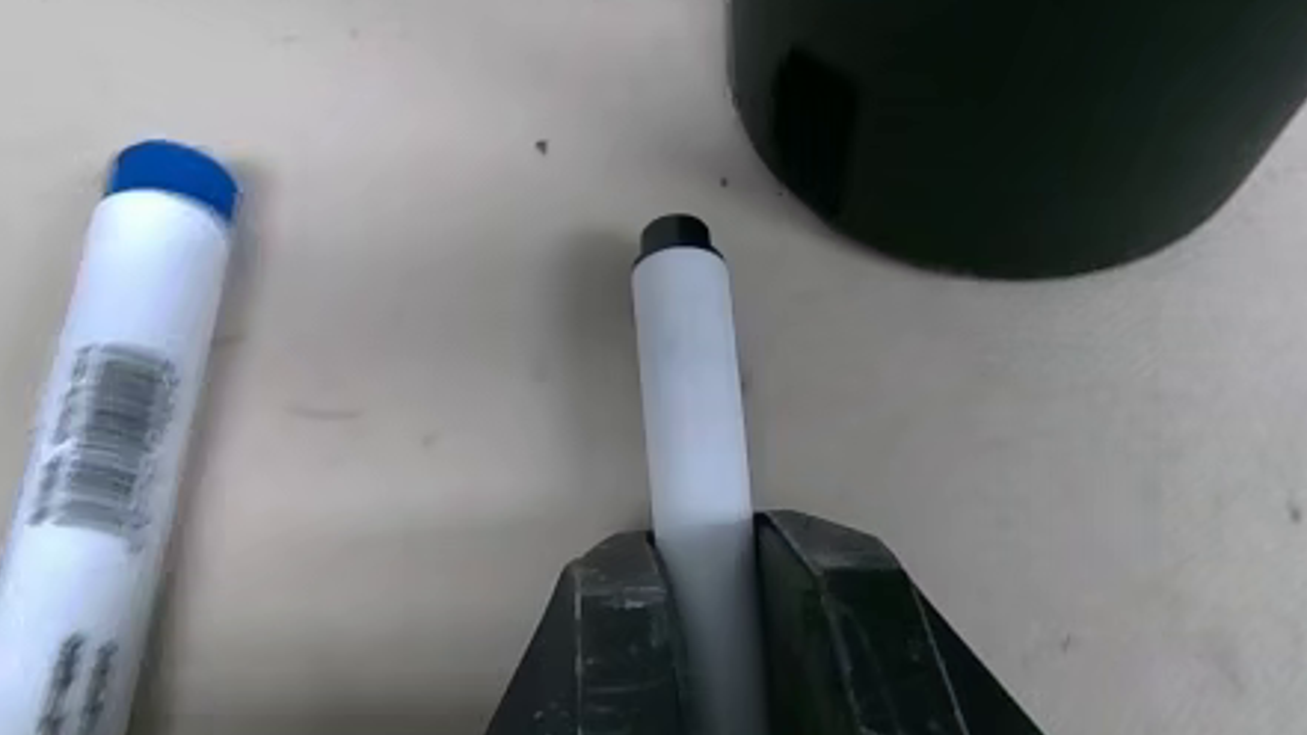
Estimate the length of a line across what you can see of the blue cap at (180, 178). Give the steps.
True size ≈ 1.3 cm
Endpoints: (113, 162), (236, 192)
Size in the image = √((236 − 113)² + (192 − 162)²) = 127 px
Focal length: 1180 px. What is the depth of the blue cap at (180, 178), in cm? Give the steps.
Distance = focal length × true size ÷ size in the image = 1180 × 1.3 ÷ 127 = 12.1 cm
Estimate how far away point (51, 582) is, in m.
0.10
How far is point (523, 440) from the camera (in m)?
0.12
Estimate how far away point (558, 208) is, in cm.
13.0
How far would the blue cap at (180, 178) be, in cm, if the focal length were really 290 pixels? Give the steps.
Distance = focal length × true size ÷ size in the image = 290 × 1.3 ÷ 127 = 3.0 cm
